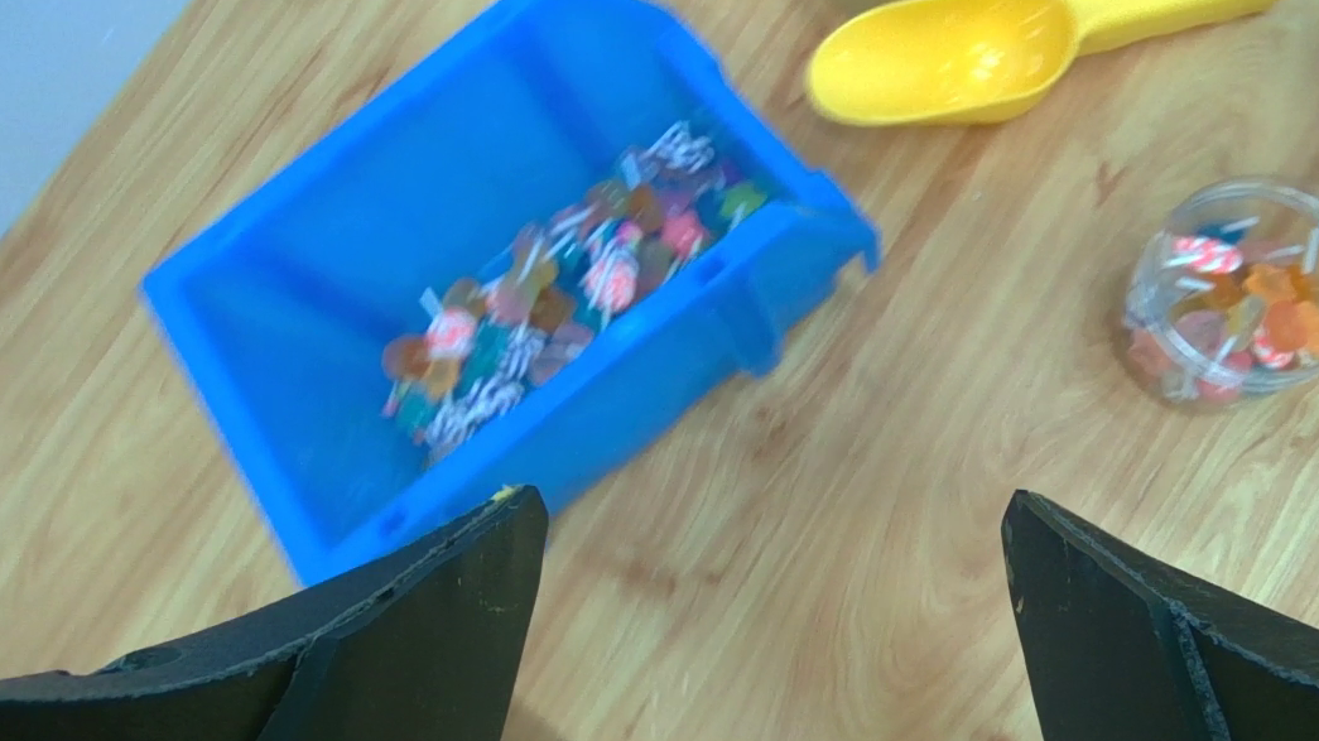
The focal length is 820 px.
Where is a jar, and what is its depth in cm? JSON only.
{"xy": [1257, 277], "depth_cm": 32.8}
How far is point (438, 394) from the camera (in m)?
0.391
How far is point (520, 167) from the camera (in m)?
0.377
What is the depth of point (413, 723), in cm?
9.7
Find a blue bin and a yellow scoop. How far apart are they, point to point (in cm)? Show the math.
Blue bin: pixel (573, 72), depth ≈ 35.2 cm
Yellow scoop: pixel (954, 56), depth ≈ 38.2 cm
Difference in the image plane ≈ 17.2 cm
Depth difference = 38.2 - 35.2 = 3.0 cm
Straight-line distance = √(difference in the image plane² + depth difference²) = √(17.2² + 3.0²) = 17.5 cm
